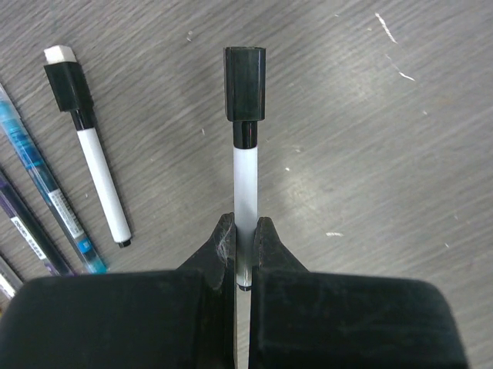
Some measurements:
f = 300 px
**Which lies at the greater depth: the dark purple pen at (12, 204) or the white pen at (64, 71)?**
the dark purple pen

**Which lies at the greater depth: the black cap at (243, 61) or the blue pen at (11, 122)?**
the blue pen

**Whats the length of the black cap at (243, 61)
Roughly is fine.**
approximately 0.02 m

